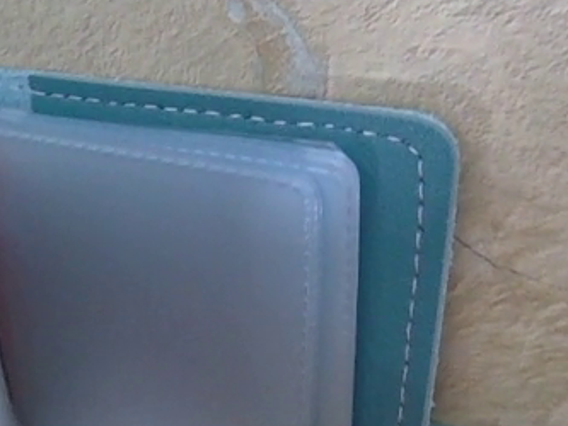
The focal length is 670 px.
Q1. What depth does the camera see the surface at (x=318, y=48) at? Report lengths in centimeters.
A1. 7.7cm

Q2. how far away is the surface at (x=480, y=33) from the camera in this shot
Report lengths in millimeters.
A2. 69mm

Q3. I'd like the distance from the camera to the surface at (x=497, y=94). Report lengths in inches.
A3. 2.8in

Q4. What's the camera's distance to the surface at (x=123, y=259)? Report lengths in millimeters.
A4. 87mm

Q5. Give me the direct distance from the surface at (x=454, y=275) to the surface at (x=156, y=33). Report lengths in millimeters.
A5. 47mm

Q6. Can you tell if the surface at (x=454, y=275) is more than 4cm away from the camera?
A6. yes

